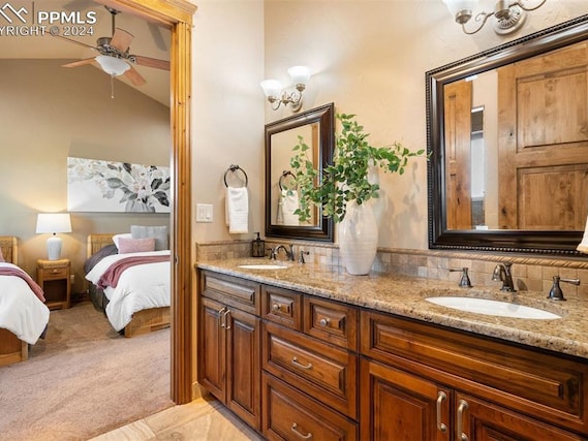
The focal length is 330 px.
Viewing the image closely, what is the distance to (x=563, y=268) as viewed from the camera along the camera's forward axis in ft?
3.95

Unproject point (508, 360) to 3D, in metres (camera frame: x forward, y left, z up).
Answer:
(0.85, -0.56, -0.36)

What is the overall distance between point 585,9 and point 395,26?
0.82 meters

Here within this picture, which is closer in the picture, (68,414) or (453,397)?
(453,397)

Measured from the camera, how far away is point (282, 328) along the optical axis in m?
1.54

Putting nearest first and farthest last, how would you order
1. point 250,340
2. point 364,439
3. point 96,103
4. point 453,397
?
1. point 453,397
2. point 364,439
3. point 250,340
4. point 96,103

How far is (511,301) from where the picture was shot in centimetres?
121

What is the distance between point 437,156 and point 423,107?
27 cm

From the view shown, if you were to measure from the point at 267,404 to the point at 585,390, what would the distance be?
50.7 inches

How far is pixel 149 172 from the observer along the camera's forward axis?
5472mm

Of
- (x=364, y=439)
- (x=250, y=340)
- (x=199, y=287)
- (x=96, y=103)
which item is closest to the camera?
(x=364, y=439)

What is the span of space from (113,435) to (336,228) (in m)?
1.70

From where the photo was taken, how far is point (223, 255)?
7.66 ft

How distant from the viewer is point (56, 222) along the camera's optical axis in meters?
4.48

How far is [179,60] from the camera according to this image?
7.01 feet

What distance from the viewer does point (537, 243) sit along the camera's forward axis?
4.19 ft

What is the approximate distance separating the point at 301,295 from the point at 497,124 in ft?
3.62

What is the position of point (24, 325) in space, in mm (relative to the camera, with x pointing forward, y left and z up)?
(2685, 2167, -847)

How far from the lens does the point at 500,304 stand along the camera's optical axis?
48.9 inches

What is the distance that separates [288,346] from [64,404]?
167cm

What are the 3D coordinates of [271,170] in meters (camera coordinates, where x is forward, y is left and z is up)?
(2.50, 0.17, 0.37)

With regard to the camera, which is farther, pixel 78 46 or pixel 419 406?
pixel 78 46

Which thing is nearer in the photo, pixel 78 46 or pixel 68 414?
pixel 68 414
